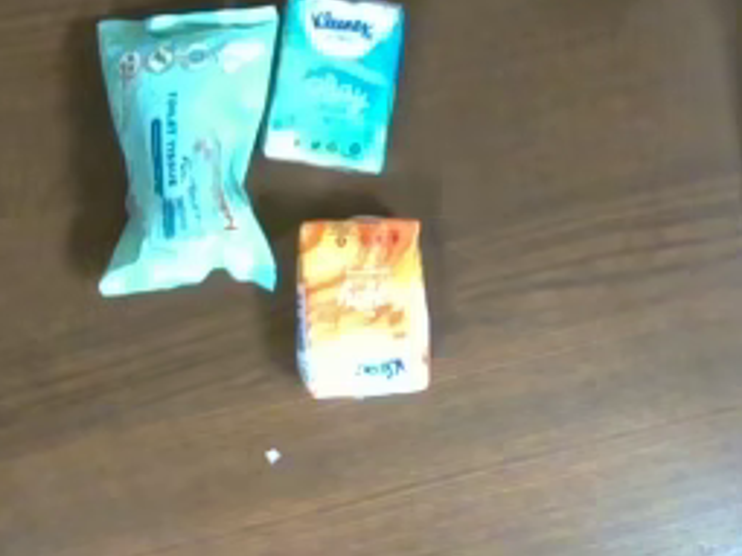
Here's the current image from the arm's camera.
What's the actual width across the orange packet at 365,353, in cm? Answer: 5.5
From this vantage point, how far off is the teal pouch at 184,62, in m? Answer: 0.394
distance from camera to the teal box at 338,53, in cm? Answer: 41.0
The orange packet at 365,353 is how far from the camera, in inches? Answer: 15.9
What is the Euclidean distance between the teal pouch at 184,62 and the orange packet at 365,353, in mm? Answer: 144
